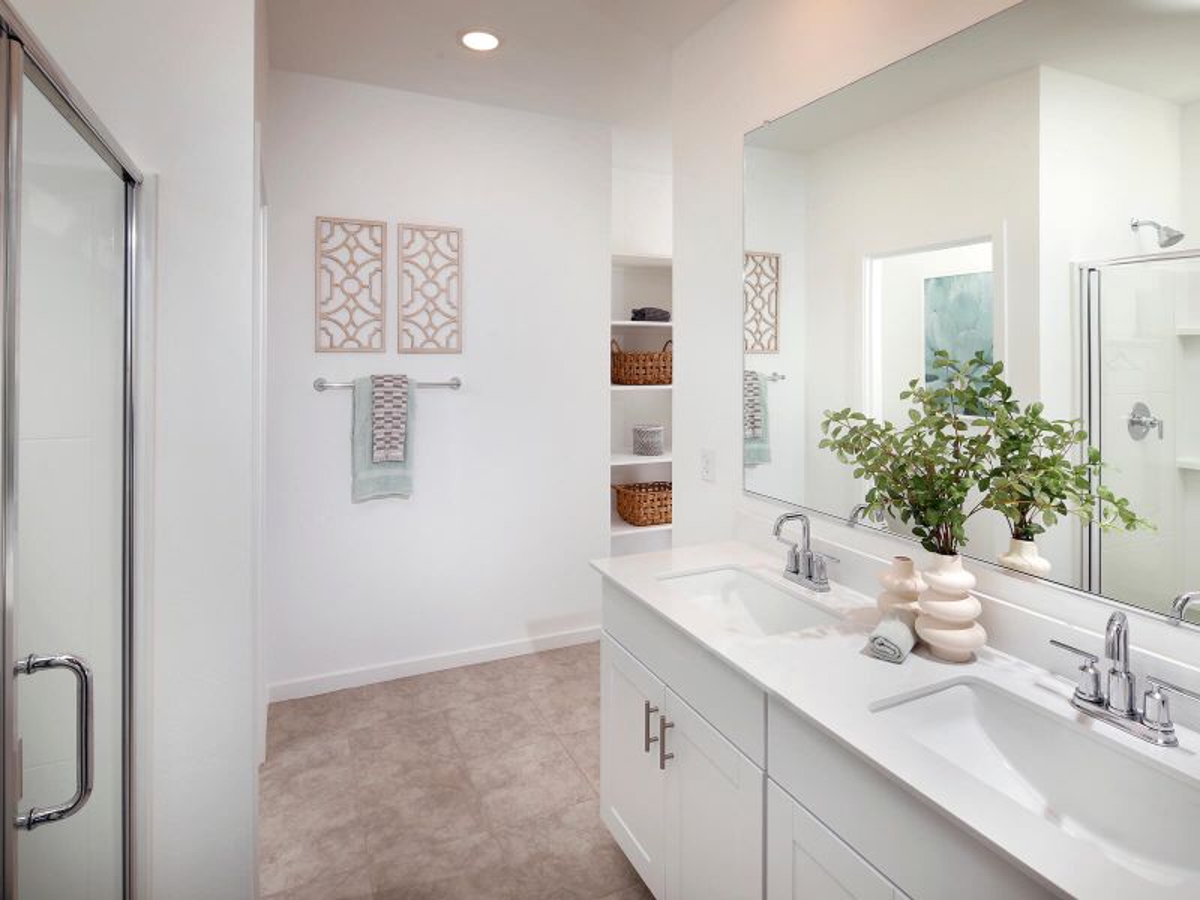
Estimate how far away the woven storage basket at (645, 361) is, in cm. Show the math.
Edge pixels: (610, 362), (672, 362)
Real span ≈ 32.6 cm
Span in the image = 672 - 610 = 62 px
Focal length ≈ 690 px
Distance from the camera = focal length * real span / span in the image = 690 * 32.6 / 62 = 362.8 cm
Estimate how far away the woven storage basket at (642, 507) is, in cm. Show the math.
Edge pixels: (614, 504), (672, 504)
Real span ≈ 31.0 cm
Span in the image = 672 - 614 = 58 px
Distance from the camera = focal length * real span / span in the image = 690 * 31.0 / 58 = 368.8 cm
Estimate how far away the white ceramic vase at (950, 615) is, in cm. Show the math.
Edge pixels: (952, 555), (952, 662)
Real span ≈ 20.2 cm
Span in the image = 662 - 555 = 107 px
Distance from the camera = focal length * real span / span in the image = 690 * 20.2 / 107 = 130.3 cm
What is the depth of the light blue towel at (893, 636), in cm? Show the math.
Edge pixels: (896, 609), (896, 664)
Real span ≈ 10.4 cm
Span in the image = 664 - 609 = 55 px
Distance from the camera = focal length * real span / span in the image = 690 * 10.4 / 55 = 130.5 cm
